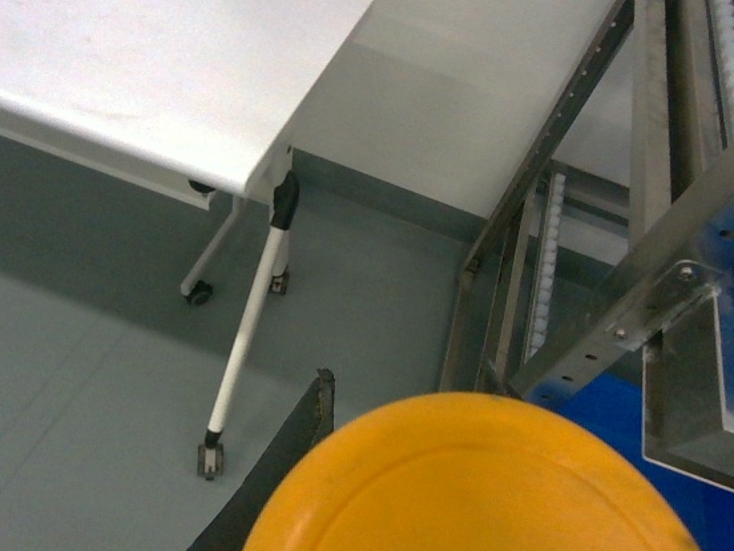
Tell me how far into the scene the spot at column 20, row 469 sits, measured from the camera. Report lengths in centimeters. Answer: 94.9cm
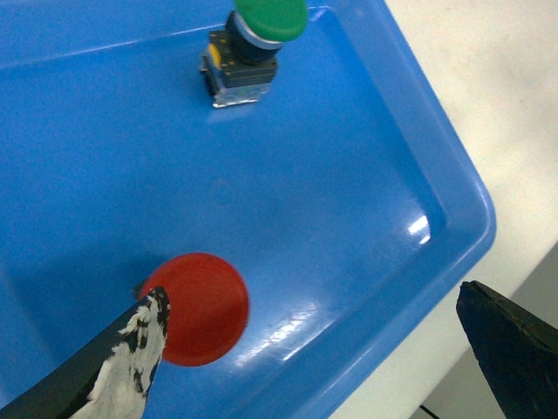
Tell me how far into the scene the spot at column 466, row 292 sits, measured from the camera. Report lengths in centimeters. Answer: 9.7cm
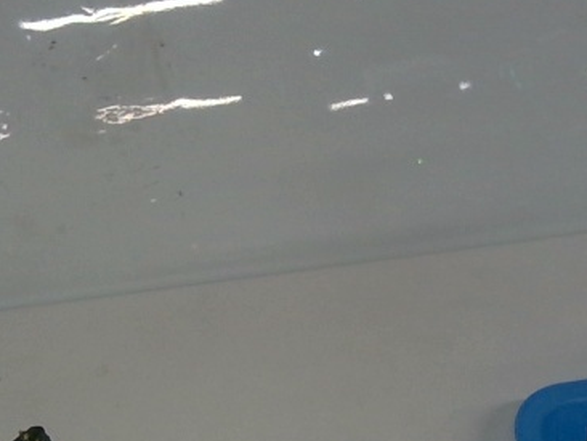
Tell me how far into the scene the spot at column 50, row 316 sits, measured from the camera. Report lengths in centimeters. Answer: 48.5cm
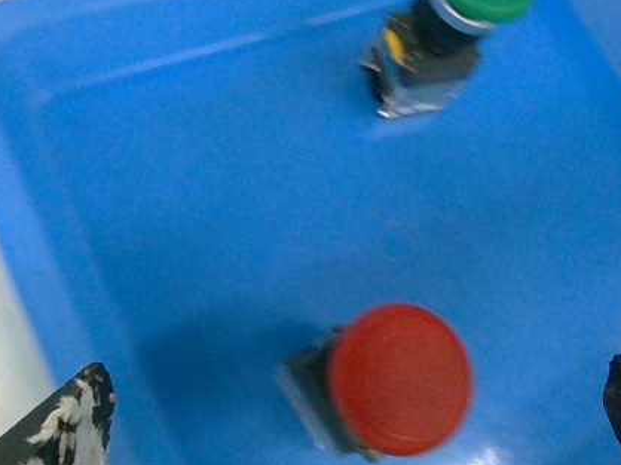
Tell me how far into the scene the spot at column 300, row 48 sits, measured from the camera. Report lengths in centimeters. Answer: 26.5cm
